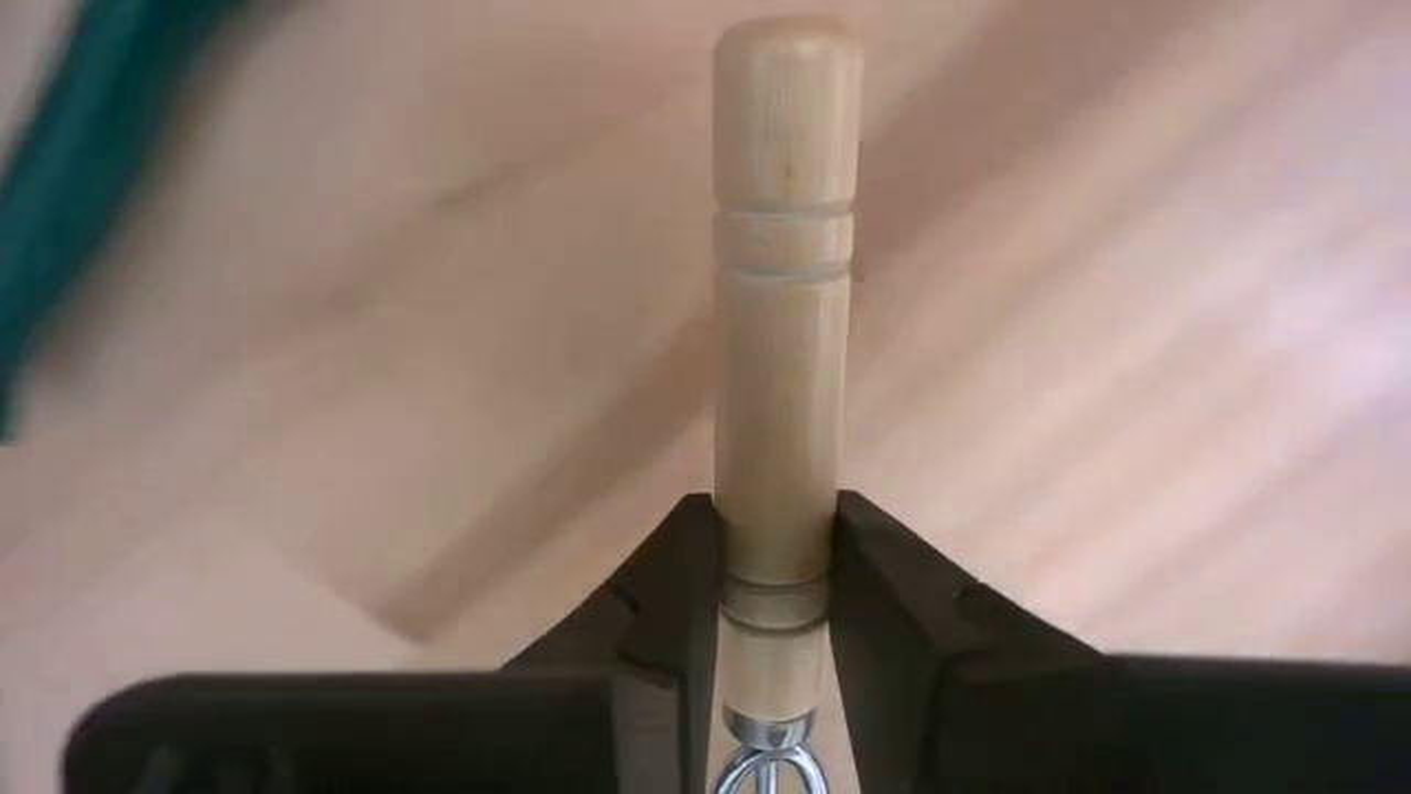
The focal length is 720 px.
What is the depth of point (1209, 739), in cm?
3.5
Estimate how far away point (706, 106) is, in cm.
11.9
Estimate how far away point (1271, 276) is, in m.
0.160
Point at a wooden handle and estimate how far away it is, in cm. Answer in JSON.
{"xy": [785, 56], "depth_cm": 7.7}
